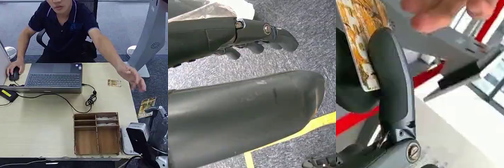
Between point (x=415, y=67) and point (x=459, y=55), the more distant from the lens is point (x=415, y=67).
Of point (x=459, y=78) and point (x=495, y=87), the shallower in depth is point (x=459, y=78).
Measured from the camera, point (x=480, y=63) is 1.16 m away.
The 3D distance between point (x=459, y=41) and point (x=495, y=87) comes to 2.82 m.
The camera sees point (x=459, y=41) at a depth of 1.29 m.
Seen from the camera, point (x=457, y=40) lies at a depth of 1.29 m.
